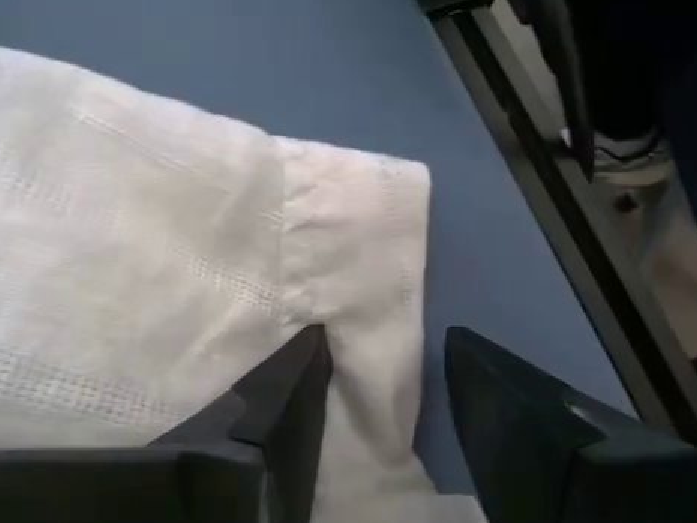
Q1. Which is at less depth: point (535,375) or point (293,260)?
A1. point (535,375)

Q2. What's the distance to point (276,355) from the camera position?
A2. 88 millimeters

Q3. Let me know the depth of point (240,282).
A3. 110 millimeters

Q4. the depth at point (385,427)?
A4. 108 millimeters

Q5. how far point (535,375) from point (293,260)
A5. 59 millimeters

